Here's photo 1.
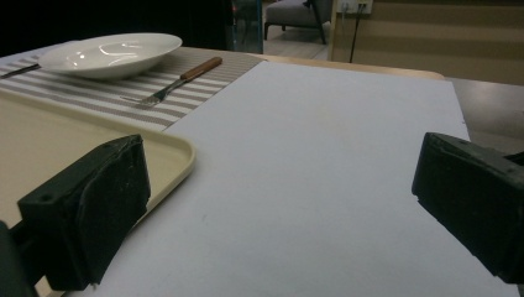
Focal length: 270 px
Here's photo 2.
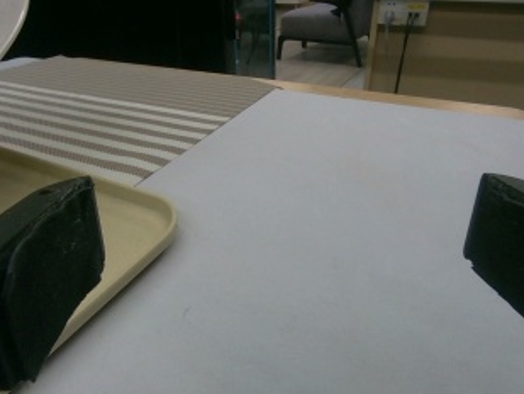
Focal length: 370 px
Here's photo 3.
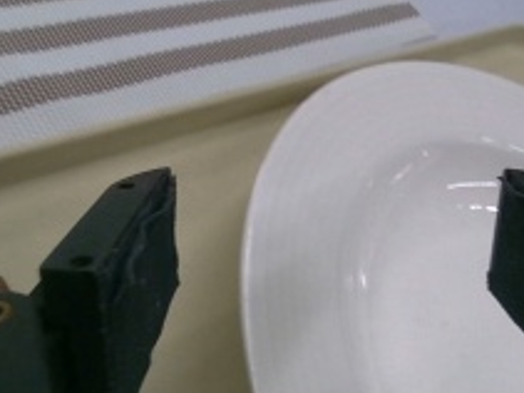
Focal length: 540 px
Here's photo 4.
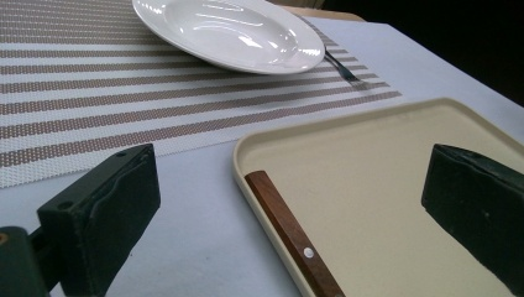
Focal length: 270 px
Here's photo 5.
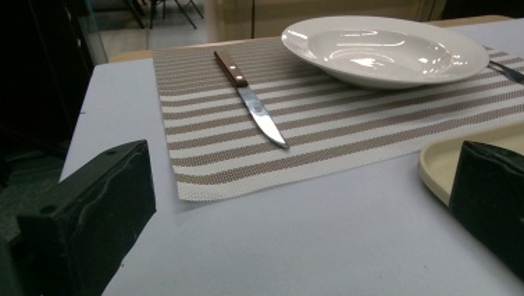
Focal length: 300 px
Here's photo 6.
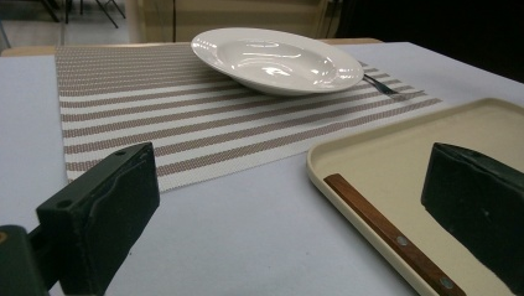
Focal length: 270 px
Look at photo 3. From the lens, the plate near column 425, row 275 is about 18.8 centimeters away.
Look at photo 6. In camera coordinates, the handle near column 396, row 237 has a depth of 15.9 centimeters.
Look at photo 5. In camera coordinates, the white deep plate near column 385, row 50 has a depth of 37.7 centimeters.
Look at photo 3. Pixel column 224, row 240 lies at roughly 16.6 centimeters from the camera.
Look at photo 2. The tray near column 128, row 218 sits 23.9 centimeters from the camera.
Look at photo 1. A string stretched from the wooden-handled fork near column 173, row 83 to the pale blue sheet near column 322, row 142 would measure 24.2 centimeters.
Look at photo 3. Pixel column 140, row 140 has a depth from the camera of 16.9 centimeters.
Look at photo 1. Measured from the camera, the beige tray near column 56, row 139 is 27.2 centimeters away.
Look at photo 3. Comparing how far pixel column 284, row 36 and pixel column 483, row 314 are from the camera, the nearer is pixel column 483, row 314.
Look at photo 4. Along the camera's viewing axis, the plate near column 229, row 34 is 33.9 centimeters out.
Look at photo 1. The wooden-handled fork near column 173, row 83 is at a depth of 38.7 centimeters.
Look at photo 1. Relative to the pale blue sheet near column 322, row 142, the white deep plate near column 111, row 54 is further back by 23.6 centimeters.
